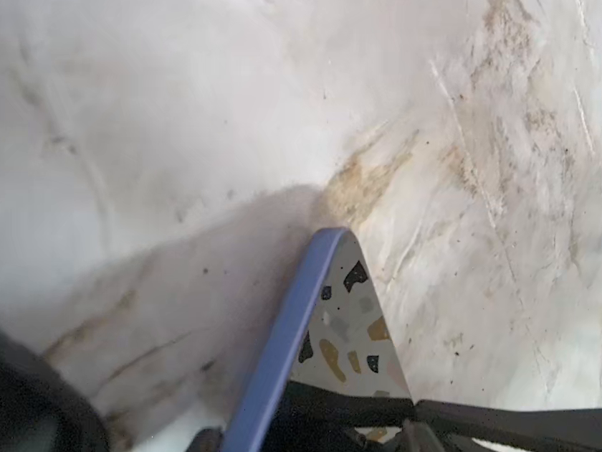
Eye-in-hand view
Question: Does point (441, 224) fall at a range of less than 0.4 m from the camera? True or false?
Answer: true

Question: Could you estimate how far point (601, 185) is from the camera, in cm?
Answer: 33.9

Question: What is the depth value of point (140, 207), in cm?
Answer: 9.5

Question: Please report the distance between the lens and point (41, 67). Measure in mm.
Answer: 79

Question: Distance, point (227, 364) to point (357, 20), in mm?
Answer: 91

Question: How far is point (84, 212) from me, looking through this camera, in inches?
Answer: 3.5

